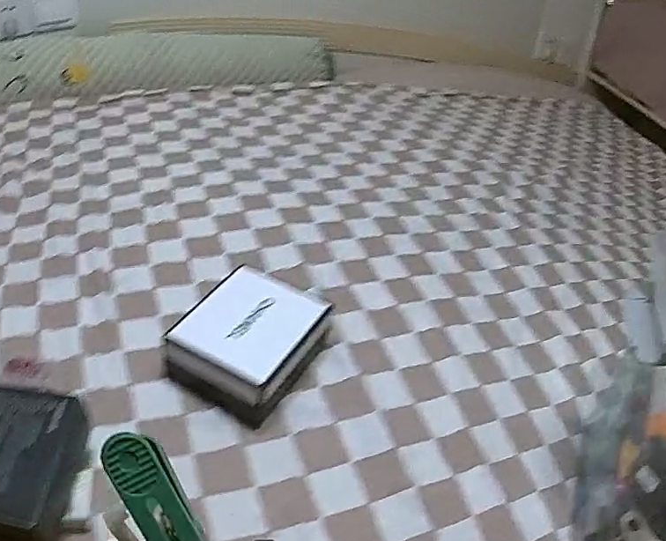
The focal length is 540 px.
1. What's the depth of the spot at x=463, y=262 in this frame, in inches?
Close to 25.5 inches.
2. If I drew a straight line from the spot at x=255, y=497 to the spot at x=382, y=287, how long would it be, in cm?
roughly 27.7 centimetres
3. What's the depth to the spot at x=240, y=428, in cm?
It's about 40.1 centimetres away.
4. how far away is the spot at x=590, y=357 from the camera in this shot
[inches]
It's roughly 22.4 inches from the lens.
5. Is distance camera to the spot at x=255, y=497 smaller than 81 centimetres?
yes
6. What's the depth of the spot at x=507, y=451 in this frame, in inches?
It's roughly 17.1 inches from the lens.
